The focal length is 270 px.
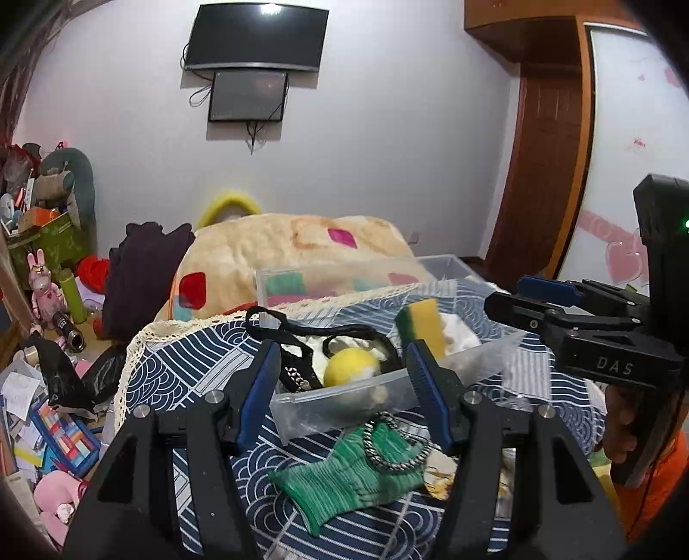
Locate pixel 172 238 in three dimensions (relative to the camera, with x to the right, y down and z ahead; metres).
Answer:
(-0.509, -0.117, 0.654)

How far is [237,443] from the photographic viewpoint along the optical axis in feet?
0.20

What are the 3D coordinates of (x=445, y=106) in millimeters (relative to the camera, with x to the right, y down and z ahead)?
(718, -1227, 1505)

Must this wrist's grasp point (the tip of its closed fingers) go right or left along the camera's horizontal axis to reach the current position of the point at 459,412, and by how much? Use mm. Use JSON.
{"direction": "right", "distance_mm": 37}

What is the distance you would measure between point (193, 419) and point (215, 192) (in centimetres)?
151.0

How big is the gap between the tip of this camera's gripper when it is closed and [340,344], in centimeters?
14.3

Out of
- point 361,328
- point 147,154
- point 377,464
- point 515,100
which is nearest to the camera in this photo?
point 377,464

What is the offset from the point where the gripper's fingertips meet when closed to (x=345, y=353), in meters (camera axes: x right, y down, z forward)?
(0.000, 0.024, 0.070)

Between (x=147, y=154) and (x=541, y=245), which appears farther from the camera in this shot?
(x=541, y=245)

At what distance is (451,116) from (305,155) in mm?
1127

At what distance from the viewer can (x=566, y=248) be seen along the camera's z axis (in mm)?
1031

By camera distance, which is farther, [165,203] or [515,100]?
[515,100]

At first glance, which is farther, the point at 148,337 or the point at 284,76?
the point at 284,76

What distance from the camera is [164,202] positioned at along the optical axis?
1.20 m

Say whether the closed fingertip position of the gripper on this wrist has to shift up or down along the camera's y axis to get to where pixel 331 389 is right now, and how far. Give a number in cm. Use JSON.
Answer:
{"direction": "down", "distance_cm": 3.6}

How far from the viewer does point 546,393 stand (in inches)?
8.85

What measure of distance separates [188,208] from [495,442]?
1.60 metres

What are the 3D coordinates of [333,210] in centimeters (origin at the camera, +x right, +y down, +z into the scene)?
(-7.2, -42.7, 163.2)

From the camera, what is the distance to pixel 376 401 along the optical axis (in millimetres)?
184

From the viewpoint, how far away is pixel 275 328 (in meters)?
0.21

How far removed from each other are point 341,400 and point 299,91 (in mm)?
1532

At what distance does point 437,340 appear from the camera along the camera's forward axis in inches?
8.29

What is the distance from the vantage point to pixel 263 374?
93 mm

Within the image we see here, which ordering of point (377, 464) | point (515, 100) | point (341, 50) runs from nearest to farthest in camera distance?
point (377, 464)
point (341, 50)
point (515, 100)

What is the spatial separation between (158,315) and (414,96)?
180.6cm

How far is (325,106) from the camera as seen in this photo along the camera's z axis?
128.0 cm

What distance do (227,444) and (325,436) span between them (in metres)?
0.16
